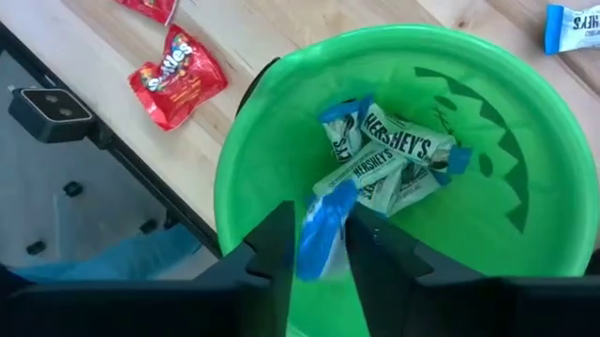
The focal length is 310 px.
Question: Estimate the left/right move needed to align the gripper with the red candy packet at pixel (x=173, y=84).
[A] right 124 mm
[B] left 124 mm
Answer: [B] left 124 mm

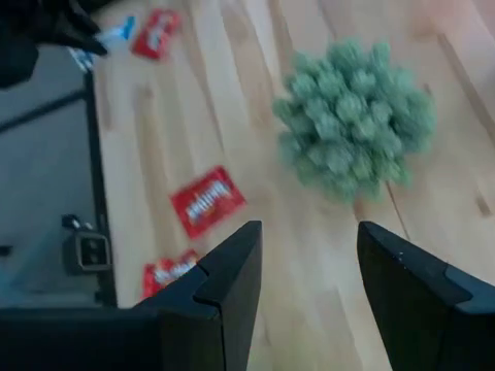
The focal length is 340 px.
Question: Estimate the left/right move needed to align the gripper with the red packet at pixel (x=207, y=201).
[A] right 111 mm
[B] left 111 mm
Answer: [B] left 111 mm

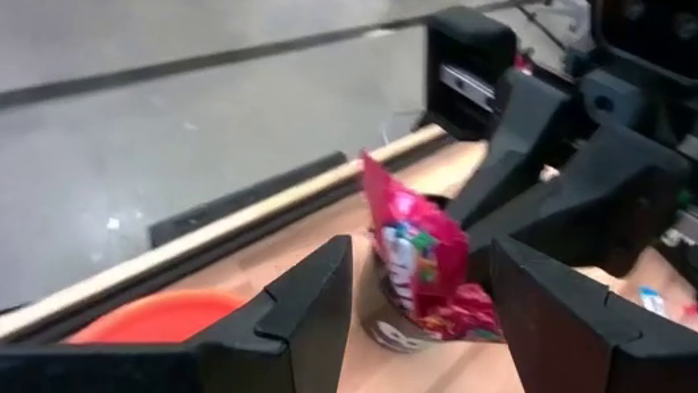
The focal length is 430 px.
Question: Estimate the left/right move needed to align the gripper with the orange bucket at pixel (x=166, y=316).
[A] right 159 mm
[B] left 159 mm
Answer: [B] left 159 mm

